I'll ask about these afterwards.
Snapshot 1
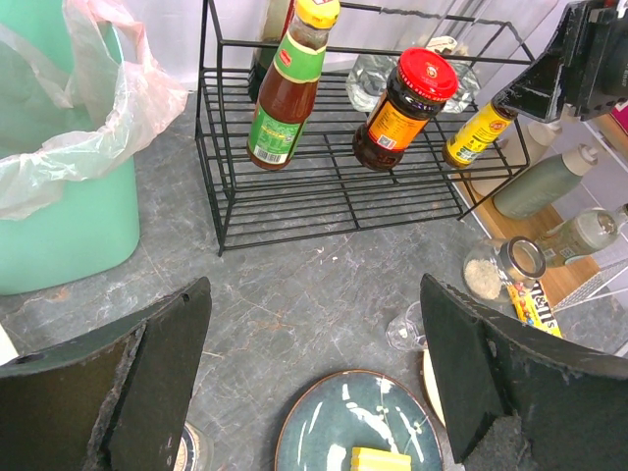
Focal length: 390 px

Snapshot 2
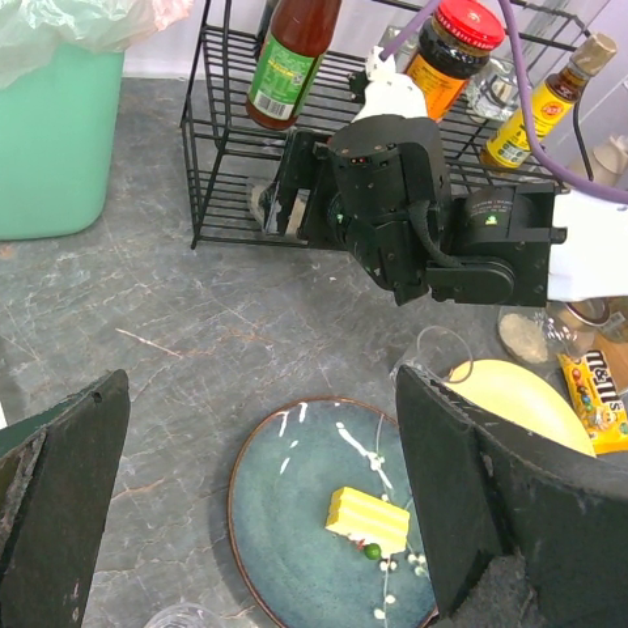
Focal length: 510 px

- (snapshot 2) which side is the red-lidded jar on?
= right
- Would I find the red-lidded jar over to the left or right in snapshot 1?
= right
